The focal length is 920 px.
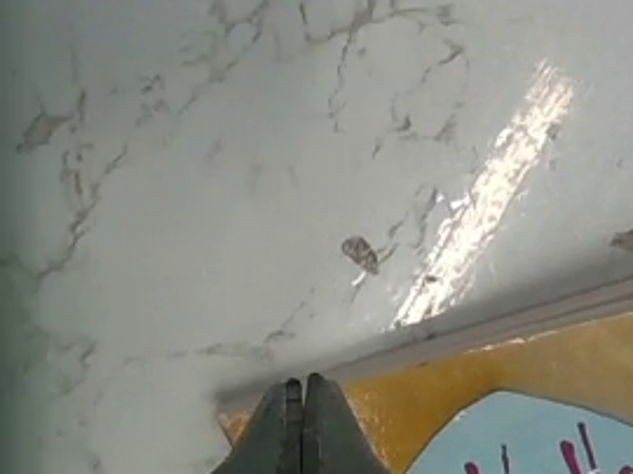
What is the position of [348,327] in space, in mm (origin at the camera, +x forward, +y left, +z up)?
(210, -7, -21)

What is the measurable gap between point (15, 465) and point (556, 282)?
5.52 inches

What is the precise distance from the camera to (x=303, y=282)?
205 mm

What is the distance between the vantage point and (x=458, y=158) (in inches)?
7.54

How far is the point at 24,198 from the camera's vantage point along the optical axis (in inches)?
7.73

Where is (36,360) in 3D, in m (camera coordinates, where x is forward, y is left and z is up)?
(0.214, 0.066, -0.029)

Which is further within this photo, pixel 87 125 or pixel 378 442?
pixel 378 442

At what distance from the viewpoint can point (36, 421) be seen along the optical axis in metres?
0.222

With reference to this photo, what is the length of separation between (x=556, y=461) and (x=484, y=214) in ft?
0.212

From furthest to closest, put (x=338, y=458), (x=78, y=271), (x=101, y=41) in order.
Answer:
(x=78, y=271), (x=101, y=41), (x=338, y=458)

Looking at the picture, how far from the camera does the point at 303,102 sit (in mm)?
187

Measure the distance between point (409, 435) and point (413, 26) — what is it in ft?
0.307

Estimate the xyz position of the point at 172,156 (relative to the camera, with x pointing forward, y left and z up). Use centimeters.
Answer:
(19.2, 3.0, 1.7)

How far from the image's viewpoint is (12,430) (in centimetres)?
22.4

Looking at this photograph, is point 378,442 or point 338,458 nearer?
point 338,458

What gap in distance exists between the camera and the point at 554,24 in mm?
179

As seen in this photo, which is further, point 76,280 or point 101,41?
point 76,280

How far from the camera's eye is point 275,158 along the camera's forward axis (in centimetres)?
19.2

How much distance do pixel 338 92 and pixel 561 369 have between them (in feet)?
0.258

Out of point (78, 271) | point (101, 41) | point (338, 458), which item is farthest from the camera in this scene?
point (78, 271)

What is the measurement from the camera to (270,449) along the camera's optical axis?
10.9 cm

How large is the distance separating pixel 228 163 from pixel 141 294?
3.8cm
